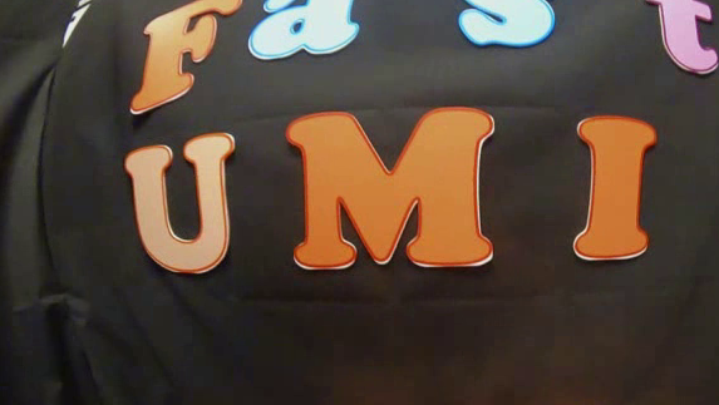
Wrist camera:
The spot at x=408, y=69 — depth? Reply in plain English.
The spot at x=408, y=69 has a depth from the camera of 0.77 metres.

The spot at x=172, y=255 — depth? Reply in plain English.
The spot at x=172, y=255 has a depth from the camera of 0.87 metres.

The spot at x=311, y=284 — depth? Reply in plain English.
The spot at x=311, y=284 has a depth from the camera of 0.81 metres.

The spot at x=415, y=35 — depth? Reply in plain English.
The spot at x=415, y=35 has a depth from the camera of 0.77 metres.

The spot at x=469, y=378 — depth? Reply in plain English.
The spot at x=469, y=378 has a depth from the camera of 0.75 metres.

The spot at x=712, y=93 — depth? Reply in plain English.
The spot at x=712, y=93 has a depth from the camera of 0.63 metres.

